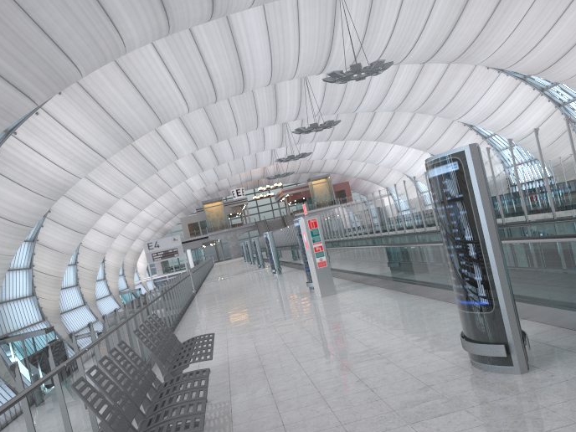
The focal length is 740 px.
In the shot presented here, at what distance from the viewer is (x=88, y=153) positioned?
4563 centimetres

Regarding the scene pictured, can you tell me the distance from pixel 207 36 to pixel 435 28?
569 inches

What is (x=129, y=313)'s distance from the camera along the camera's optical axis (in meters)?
11.2

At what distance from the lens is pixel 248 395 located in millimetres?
7569

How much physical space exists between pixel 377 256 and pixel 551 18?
1398 inches

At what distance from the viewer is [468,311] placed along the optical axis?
6.23m

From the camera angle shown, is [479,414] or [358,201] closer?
[479,414]

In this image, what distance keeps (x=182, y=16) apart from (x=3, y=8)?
7640 millimetres

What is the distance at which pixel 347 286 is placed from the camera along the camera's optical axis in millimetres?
17784

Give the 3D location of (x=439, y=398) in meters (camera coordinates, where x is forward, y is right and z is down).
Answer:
(5.68, 1.17, 1.41)

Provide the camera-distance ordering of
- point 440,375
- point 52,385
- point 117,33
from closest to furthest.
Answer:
point 52,385, point 440,375, point 117,33

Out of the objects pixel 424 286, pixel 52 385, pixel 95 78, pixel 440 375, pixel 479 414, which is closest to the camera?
pixel 479 414

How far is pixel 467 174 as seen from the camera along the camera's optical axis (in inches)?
232

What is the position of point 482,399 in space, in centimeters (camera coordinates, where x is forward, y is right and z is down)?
(534, 143, 135)

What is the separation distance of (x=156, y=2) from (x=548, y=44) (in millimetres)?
29411

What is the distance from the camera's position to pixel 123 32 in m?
29.2

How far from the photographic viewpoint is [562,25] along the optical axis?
45.9m

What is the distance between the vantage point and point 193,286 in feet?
105

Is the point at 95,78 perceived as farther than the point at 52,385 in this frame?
Yes

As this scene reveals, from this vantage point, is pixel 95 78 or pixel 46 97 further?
pixel 95 78

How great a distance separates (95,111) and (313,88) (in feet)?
78.9

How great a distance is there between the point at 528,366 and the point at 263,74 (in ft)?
141

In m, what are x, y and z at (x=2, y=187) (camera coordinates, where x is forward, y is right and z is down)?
(42.86, -15.92, -1.61)
